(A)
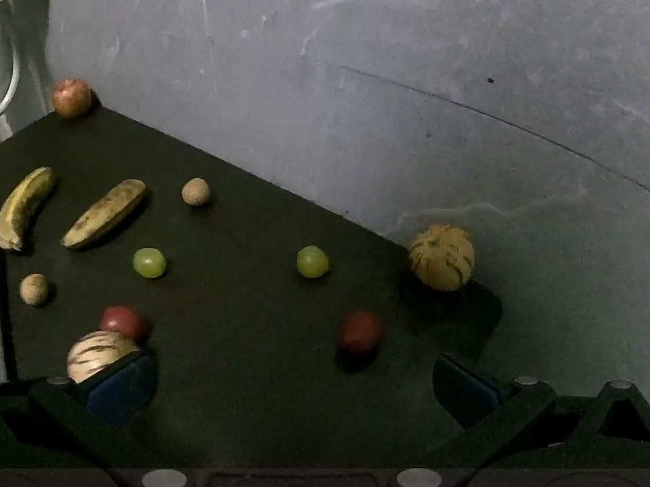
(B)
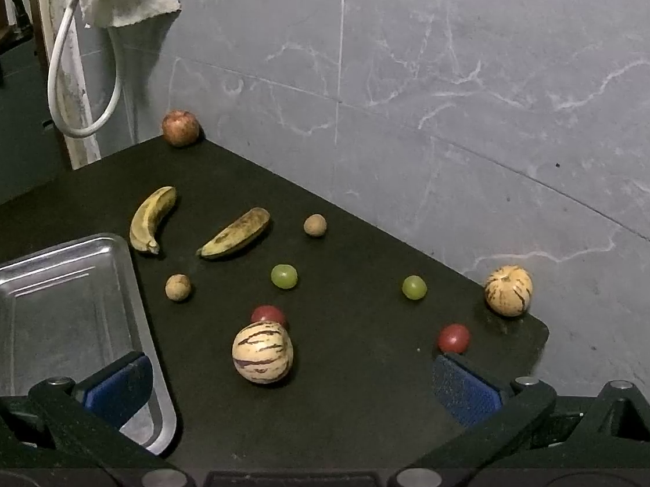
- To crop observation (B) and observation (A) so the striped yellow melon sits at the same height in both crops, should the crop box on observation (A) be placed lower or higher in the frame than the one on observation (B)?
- higher
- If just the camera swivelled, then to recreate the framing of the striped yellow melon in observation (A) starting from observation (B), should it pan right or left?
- left
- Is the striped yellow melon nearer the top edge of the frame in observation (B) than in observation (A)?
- no
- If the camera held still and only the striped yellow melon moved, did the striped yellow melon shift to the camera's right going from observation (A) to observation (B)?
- no
